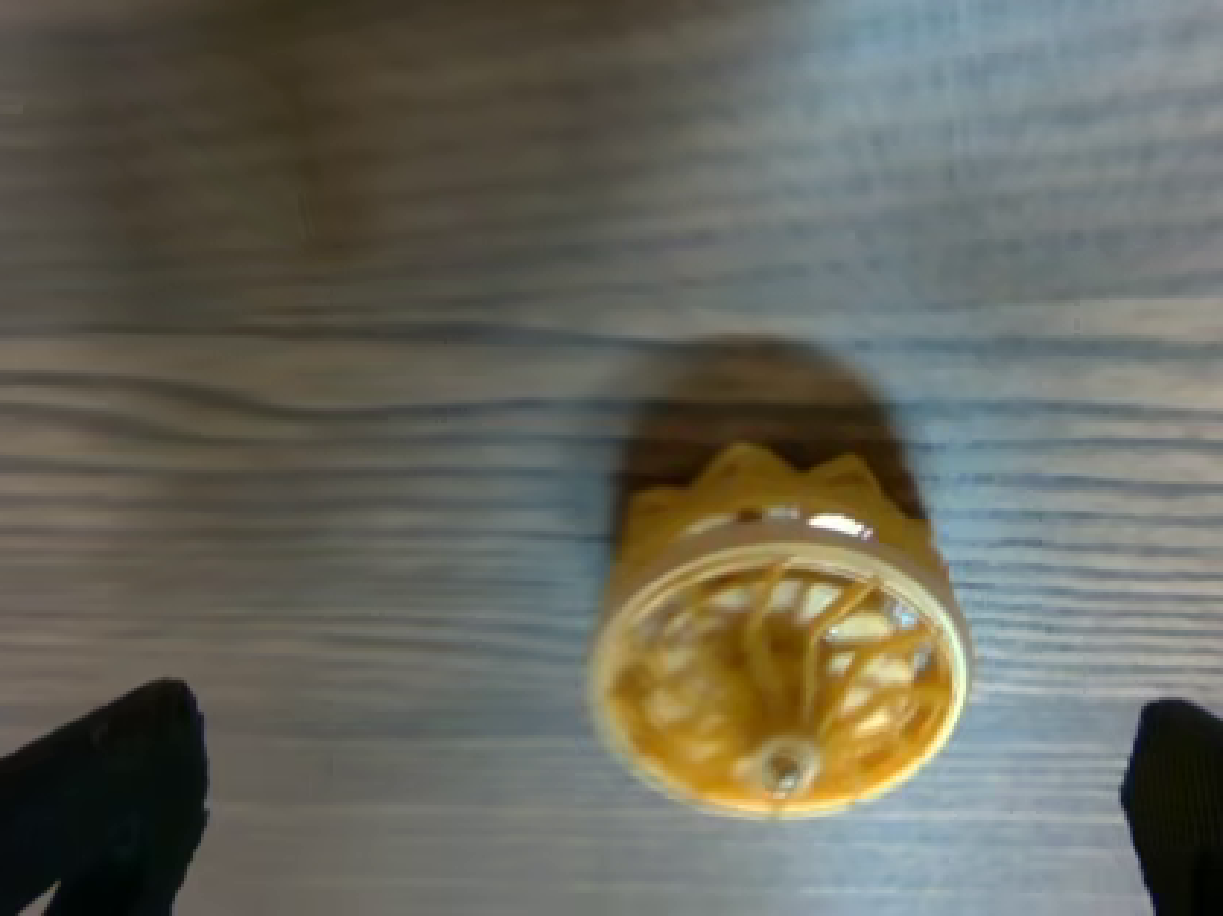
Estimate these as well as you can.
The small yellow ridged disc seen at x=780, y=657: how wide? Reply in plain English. For the small yellow ridged disc seen at x=780, y=657, the width is 4.7 centimeters.
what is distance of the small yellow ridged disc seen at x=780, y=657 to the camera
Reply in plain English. The small yellow ridged disc seen at x=780, y=657 lies at roughly 12.3 centimeters from the camera.
